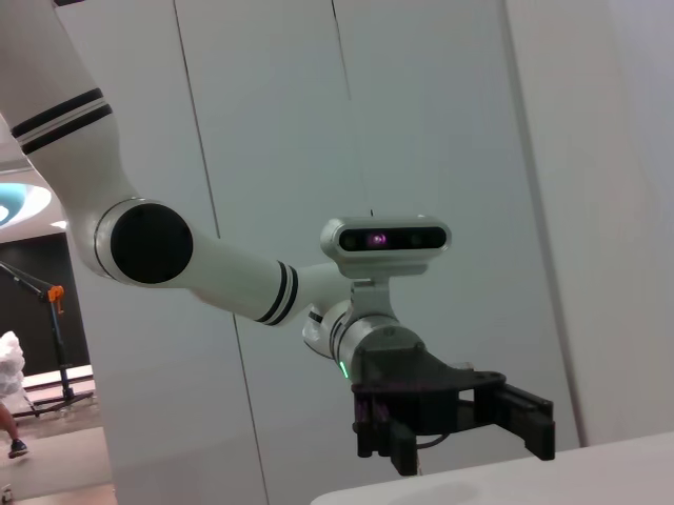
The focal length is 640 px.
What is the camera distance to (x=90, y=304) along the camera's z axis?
1525mm

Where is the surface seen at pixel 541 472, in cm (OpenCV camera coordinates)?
(21.9, 24.3, 71.5)

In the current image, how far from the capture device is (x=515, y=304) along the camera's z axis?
4.791 ft

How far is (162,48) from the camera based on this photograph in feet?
4.970

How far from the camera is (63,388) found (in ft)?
14.639

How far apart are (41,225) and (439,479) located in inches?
178.39

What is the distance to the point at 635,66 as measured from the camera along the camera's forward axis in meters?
0.981

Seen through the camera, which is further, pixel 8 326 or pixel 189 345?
pixel 8 326

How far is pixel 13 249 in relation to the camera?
468.5 cm

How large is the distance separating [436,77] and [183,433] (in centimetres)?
102.1

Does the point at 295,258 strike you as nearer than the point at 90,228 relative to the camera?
No

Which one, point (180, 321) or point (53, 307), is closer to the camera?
point (180, 321)

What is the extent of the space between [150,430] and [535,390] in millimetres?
901

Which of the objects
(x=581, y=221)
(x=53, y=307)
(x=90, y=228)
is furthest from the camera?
(x=53, y=307)

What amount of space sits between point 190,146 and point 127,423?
67.3cm

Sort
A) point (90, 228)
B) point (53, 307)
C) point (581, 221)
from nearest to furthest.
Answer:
1. point (90, 228)
2. point (581, 221)
3. point (53, 307)

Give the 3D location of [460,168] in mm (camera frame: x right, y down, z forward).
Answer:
(268, -198, 1469)

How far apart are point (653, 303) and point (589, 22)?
1.596 ft

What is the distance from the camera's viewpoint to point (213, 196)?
4.959 ft

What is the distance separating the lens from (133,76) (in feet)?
4.980

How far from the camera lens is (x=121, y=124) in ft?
4.985

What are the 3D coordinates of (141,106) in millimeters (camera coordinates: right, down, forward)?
(-479, -350, 1518)

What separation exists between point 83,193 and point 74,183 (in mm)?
11
